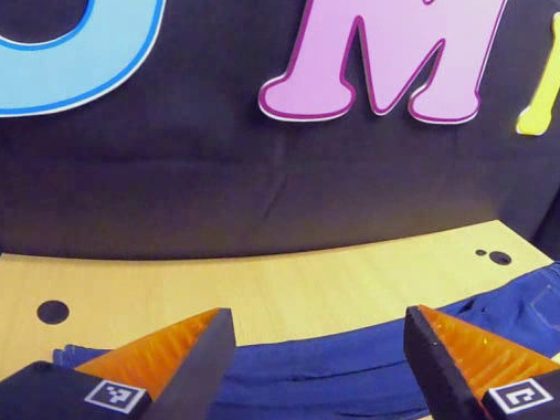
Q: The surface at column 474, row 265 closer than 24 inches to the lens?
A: yes
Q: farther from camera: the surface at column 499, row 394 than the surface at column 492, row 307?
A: no
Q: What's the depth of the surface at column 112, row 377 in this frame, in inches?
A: ~3.5 inches
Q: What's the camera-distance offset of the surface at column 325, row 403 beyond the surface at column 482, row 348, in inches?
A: ~5.8 inches
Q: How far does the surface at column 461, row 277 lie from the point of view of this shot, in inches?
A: ~15.6 inches
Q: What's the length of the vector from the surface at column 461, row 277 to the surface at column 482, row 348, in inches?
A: ~13.3 inches
